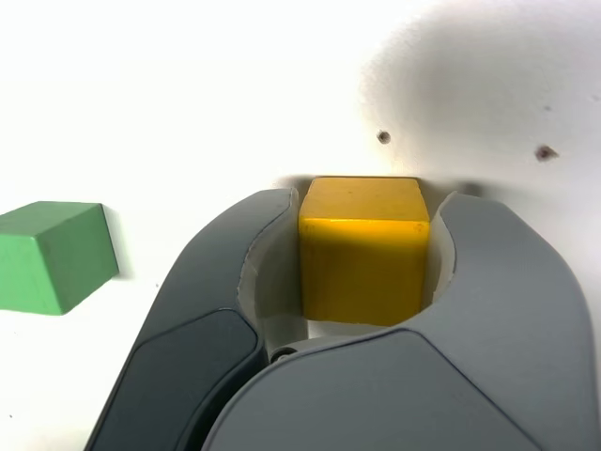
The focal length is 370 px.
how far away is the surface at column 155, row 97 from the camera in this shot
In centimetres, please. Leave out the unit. 15.5
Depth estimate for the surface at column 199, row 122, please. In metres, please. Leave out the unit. 0.155
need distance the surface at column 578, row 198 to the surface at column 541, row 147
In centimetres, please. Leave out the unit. 2.5
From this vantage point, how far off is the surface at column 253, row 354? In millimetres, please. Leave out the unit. 66
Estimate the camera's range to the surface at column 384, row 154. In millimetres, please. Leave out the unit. 144
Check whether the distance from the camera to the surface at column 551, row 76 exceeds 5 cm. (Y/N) Y
